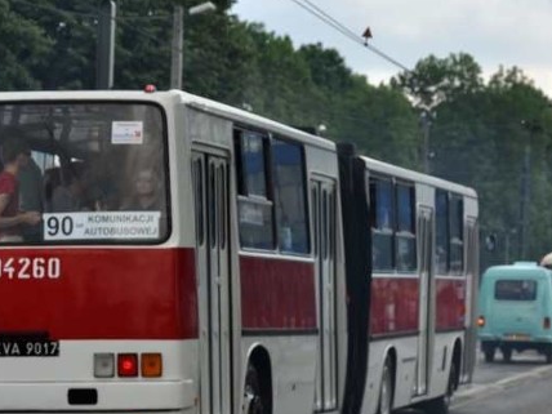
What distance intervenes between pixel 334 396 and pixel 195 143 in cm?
534

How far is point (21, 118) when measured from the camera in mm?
15201

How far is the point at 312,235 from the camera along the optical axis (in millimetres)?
19230

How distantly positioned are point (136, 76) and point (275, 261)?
4372 cm

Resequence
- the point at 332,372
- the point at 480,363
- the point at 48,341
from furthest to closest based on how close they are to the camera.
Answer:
the point at 480,363 > the point at 332,372 > the point at 48,341

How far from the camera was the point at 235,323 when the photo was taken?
16.1m

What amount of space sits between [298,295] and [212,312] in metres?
2.95

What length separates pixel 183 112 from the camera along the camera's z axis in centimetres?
1505

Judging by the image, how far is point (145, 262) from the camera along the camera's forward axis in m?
14.7

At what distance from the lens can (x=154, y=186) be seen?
1484 cm

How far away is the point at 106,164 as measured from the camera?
48.9 feet

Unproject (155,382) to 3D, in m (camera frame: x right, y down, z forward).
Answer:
(-0.86, 1.25, 14.52)

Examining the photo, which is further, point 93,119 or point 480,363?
point 480,363

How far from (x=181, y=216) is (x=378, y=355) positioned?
741 centimetres

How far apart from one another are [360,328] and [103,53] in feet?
50.0

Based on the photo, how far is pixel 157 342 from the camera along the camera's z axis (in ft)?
47.8

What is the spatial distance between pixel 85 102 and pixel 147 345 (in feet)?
6.20

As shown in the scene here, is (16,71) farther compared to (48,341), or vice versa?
(16,71)

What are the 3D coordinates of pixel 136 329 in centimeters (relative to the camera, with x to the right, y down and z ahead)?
(-100, 88, 1462)

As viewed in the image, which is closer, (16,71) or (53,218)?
(53,218)

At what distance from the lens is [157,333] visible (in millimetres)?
14583

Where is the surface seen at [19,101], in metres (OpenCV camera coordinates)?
(-1.90, -0.79, 15.22)

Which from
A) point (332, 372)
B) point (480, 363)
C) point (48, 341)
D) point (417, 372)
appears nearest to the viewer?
point (48, 341)
